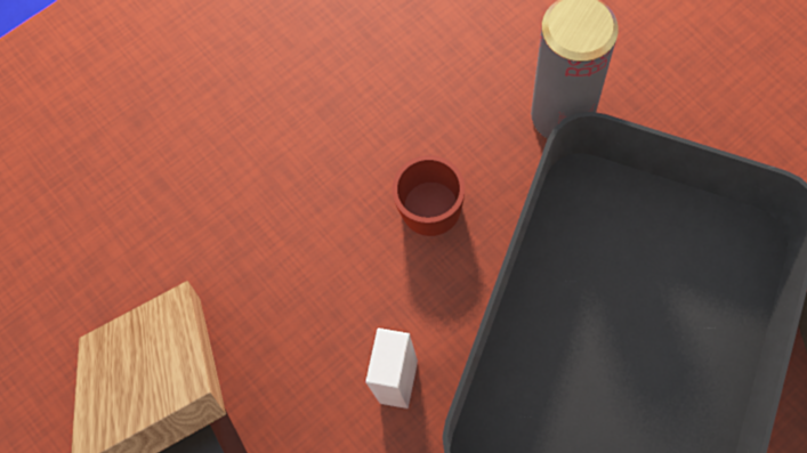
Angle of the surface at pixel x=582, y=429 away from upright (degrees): 90
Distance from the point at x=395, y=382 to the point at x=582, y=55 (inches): 10.1
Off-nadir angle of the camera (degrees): 21
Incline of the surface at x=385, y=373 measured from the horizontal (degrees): 0
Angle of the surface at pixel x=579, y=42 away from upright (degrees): 90
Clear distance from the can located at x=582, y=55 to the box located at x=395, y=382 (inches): 8.4
